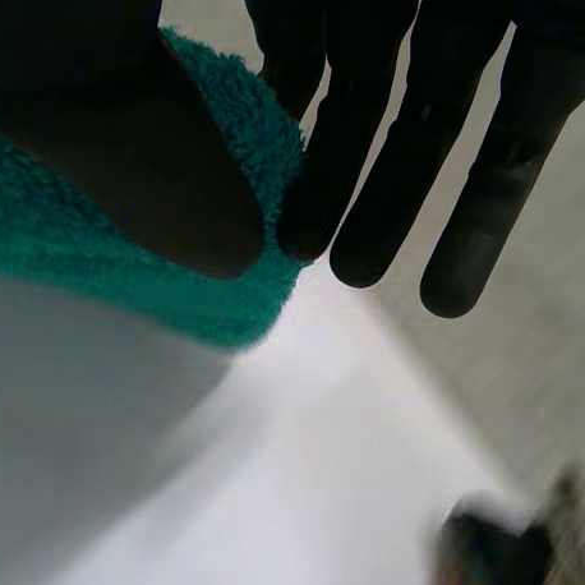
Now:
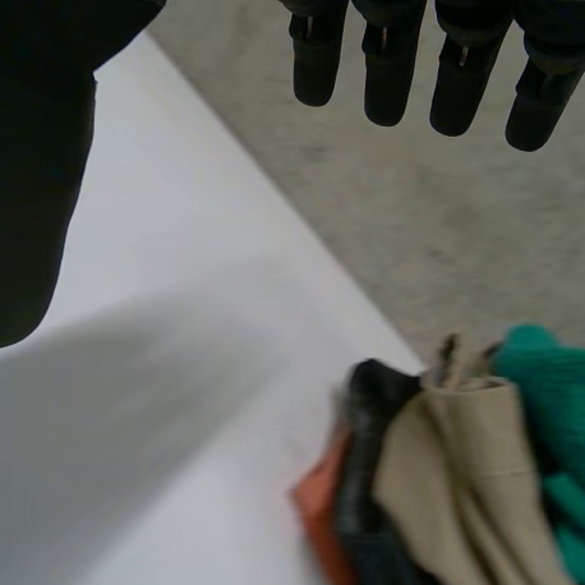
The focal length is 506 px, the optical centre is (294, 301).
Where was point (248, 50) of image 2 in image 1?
hidden
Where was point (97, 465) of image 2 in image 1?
out of view
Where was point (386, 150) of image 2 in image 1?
hidden
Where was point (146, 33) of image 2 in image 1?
hidden
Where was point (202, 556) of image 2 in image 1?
out of view
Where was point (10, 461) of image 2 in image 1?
out of view
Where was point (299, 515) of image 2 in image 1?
out of view
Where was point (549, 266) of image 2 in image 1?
out of view
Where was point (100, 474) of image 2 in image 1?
out of view
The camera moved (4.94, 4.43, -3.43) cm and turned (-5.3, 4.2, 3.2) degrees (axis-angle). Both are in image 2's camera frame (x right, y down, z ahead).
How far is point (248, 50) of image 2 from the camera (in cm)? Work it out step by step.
Same point in image 1: hidden, so can't triangulate
Depth by eye ≈ 65.1 cm
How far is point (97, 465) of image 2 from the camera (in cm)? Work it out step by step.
Same point in image 1: out of view, so can't triangulate
Depth by eye ≈ 21.2 cm
